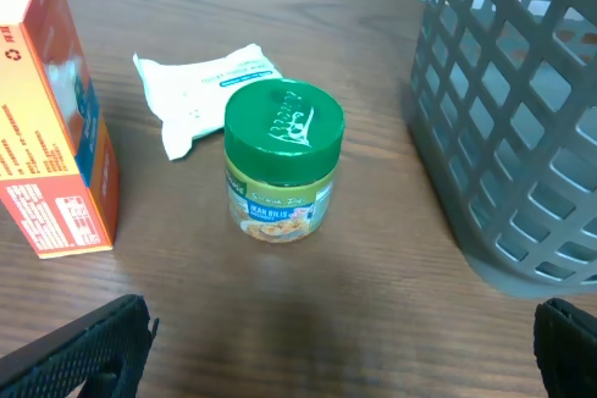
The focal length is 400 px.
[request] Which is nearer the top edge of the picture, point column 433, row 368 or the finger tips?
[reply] The finger tips
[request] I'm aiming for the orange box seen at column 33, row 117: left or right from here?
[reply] Left
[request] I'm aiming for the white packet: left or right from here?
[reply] Left
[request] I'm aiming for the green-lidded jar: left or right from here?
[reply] Left
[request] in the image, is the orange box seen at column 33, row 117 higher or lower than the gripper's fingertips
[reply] Higher
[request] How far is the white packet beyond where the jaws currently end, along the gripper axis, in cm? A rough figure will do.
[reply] About 23 centimeters
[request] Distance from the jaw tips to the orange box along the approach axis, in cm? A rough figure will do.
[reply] About 8 centimeters
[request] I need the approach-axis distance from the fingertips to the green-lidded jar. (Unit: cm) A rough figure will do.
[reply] About 11 centimeters
